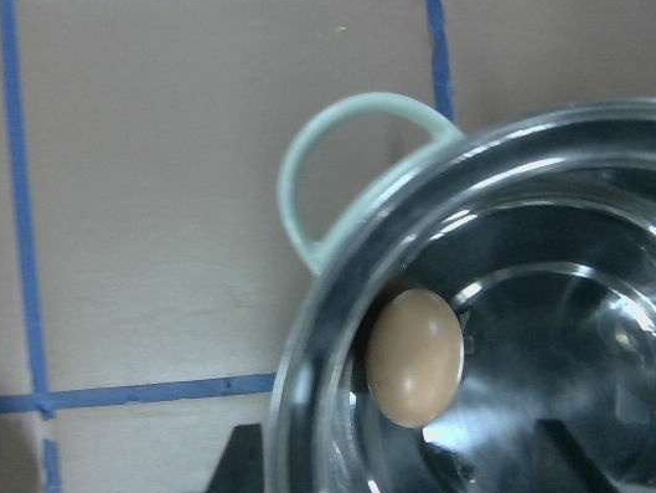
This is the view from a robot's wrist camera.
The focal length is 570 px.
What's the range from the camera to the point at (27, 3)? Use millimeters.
333 millimeters

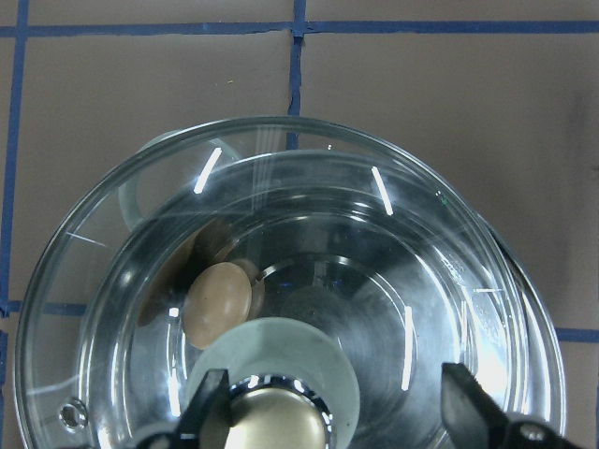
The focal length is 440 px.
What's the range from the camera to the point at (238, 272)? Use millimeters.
281 millimeters

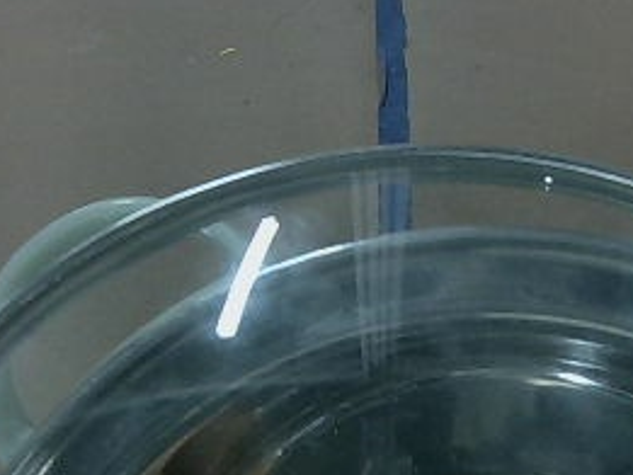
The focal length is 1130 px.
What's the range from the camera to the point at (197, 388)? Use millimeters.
240 millimeters

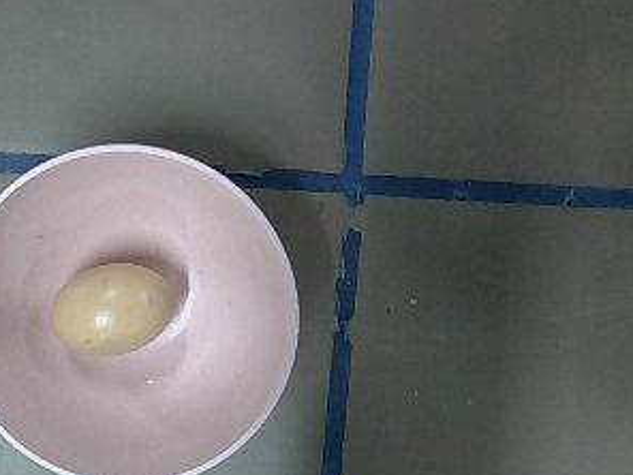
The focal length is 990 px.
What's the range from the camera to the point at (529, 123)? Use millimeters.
491 millimeters

